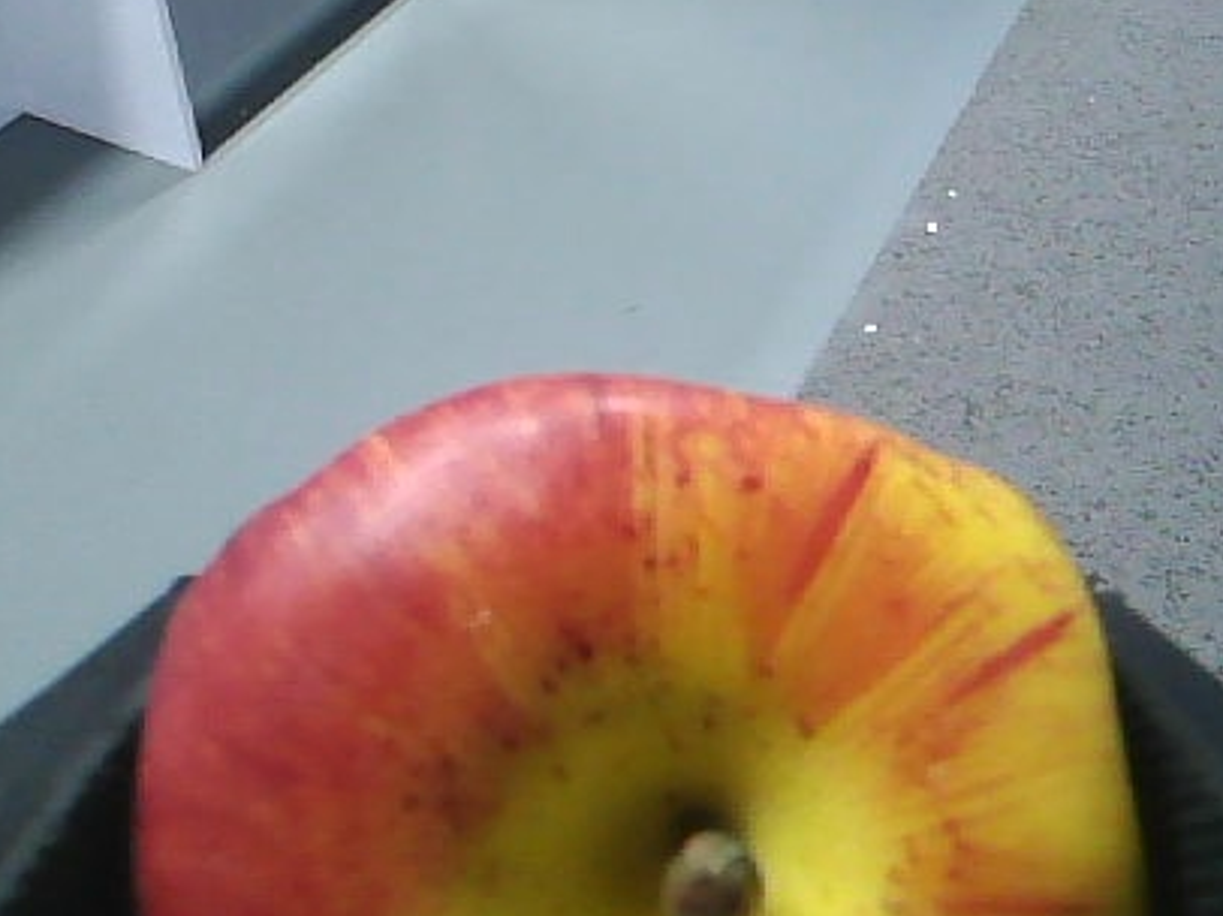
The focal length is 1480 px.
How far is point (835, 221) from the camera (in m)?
2.096
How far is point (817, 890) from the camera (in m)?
0.090
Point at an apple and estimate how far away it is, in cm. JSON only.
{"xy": [637, 730], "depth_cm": 9.1}
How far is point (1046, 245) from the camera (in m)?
0.759
